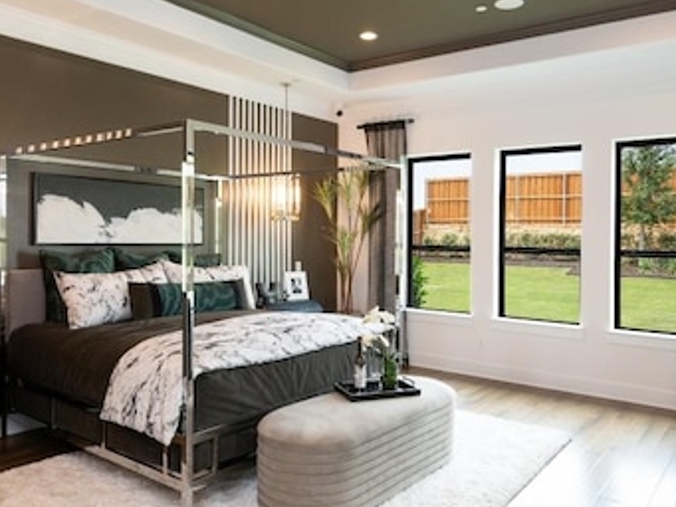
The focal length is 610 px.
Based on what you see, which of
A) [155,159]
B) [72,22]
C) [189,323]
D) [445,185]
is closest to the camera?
[189,323]

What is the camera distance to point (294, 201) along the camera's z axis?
6.56 meters

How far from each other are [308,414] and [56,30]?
11.5ft

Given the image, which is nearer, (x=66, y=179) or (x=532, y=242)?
(x=66, y=179)

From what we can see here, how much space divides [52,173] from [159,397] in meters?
2.43

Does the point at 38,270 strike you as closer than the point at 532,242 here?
Yes

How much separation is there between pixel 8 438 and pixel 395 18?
4.34 m

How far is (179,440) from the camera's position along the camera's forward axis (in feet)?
10.3

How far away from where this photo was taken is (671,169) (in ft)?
17.8

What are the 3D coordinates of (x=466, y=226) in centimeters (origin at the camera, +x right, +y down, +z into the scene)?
(139, -29, 658)

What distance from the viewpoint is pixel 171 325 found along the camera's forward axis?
4.21 meters

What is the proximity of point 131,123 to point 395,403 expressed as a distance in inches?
131

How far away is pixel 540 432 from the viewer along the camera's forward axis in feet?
14.8

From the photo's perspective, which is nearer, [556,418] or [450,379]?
[556,418]

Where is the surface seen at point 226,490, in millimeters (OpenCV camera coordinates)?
(-623, 1336, 3504)

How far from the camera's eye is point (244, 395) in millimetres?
3365

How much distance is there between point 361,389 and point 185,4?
3230 millimetres

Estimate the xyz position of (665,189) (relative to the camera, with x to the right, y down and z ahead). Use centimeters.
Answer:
(293, -58, 544)

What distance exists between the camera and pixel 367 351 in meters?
3.95

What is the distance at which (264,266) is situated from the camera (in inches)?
254

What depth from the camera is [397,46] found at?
5776mm

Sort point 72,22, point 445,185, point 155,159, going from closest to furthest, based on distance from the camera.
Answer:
point 72,22
point 155,159
point 445,185

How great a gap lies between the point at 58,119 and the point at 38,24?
0.69 meters
